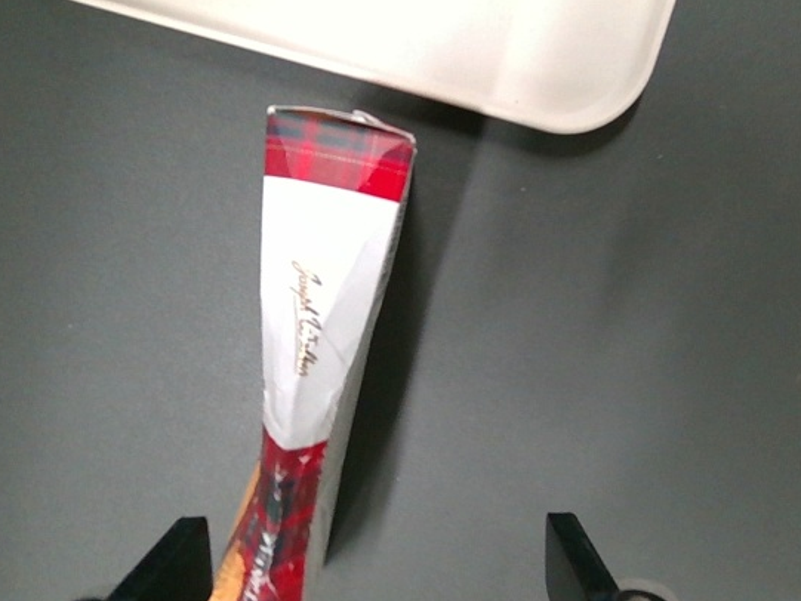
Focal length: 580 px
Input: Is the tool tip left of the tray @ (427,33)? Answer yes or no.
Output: Yes
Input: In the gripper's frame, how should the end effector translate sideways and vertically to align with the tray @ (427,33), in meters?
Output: Right by 0.017 meters / up by 0.162 meters
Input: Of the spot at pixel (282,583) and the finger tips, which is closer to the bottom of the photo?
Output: The spot at pixel (282,583)
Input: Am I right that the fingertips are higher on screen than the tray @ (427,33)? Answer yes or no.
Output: No
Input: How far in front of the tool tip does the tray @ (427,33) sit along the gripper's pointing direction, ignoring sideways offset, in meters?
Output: Approximately 0.096 meters
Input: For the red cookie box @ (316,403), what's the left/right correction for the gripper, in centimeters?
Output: Left by 1.6 centimeters
